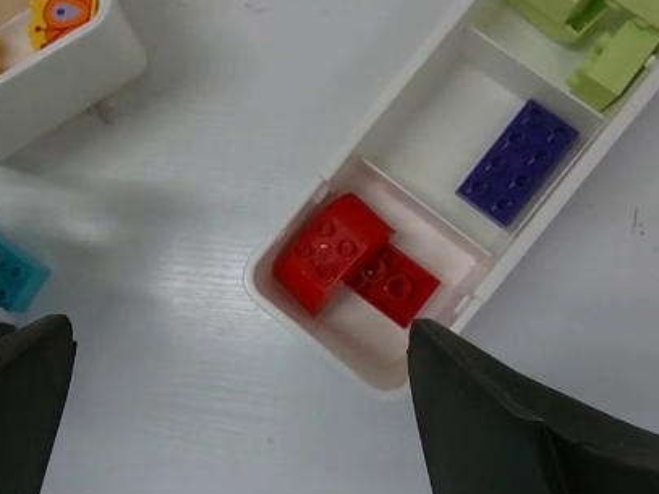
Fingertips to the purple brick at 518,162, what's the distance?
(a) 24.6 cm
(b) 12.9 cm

a

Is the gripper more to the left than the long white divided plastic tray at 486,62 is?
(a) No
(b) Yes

b

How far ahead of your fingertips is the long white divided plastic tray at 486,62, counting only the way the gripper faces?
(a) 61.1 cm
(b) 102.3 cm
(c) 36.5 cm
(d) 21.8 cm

d

